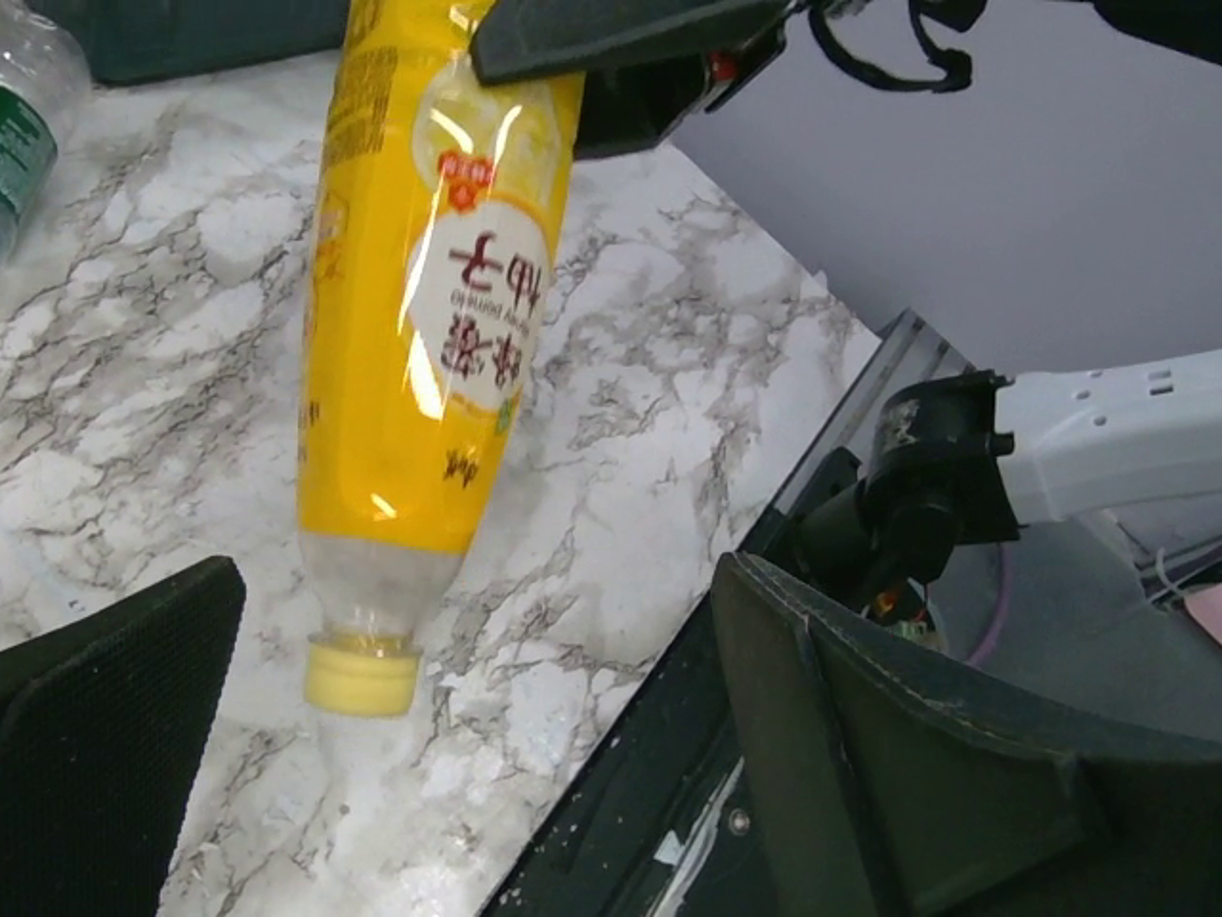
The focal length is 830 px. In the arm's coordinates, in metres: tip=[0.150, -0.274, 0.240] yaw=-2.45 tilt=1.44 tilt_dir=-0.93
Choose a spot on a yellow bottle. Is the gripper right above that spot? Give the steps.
Yellow bottle: pixel (443, 190)
Spot straight below the gripper: (371, 688)
Offset right in the picture ≈ -0.008 m, ignoring height (the point only appears right of the landing spot because of the viewpoint)
Offset up in the picture ≈ 0.105 m
Picture right, in the arm's axes = (cos(yaw), sin(yaw)) = (cos(-2.45), sin(-2.45)) = (-0.770, -0.638)
Picture up, in the arm's axes = (-sin(yaw), cos(yaw)) = (0.638, -0.770)
Move = offset right · picture right + offset up · picture up = -0.008 · (-0.770, -0.638) + 0.105 · (0.638, -0.770) = (0.073, -0.076) m
New position = tip + move = (0.150, -0.274) + (0.073, -0.076) = (0.223, -0.350) m
Distance to move = √(0.073² + (-0.076)²) = 0.105 m
Lined up (within 0.02 m)? 0.105 ≥ 0.02, so no
